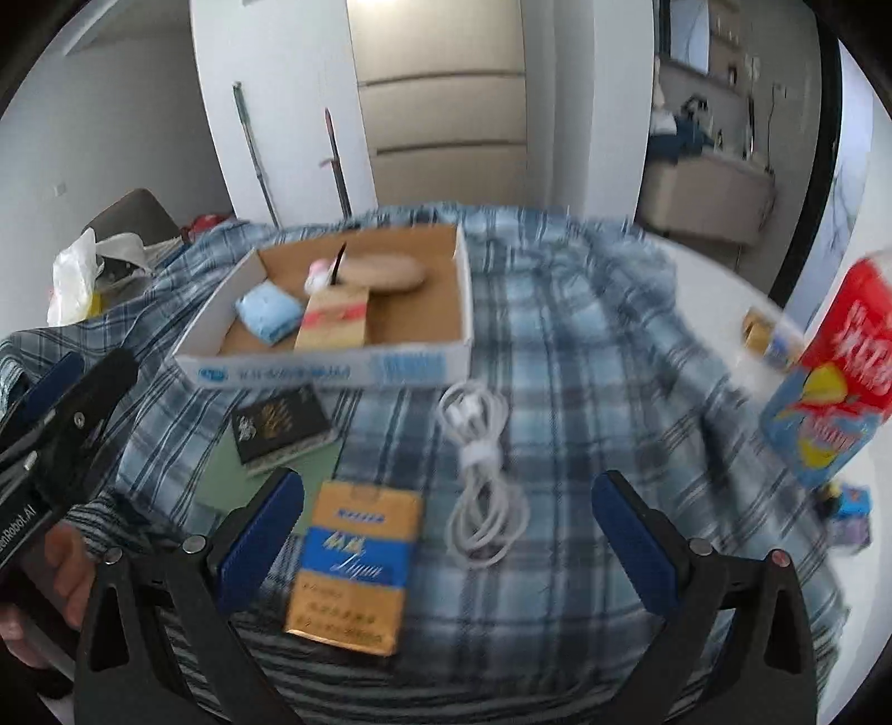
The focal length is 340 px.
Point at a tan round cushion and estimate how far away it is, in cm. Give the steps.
Pixel: (382, 272)
Opposite edges: (337, 273), (426, 273)
Size in the image = 426 - 337 = 89 px
Actual size ≈ 8.0 cm
Depth = focal length · actual size / size in the image = 340 · 8.0 / 89 = 30.6 cm
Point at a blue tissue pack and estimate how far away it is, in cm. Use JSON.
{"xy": [267, 310], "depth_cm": 27.1}
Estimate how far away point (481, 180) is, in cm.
101.6
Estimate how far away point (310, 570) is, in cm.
13.7
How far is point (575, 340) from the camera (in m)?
0.258
